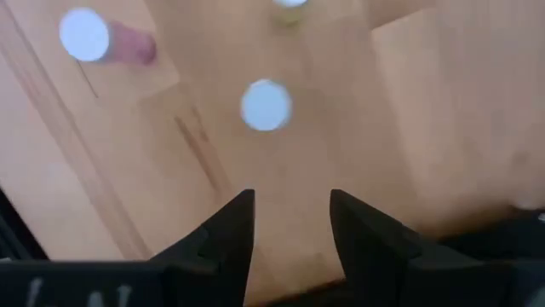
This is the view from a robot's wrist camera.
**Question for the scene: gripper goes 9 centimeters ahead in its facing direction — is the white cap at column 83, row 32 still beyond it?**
no

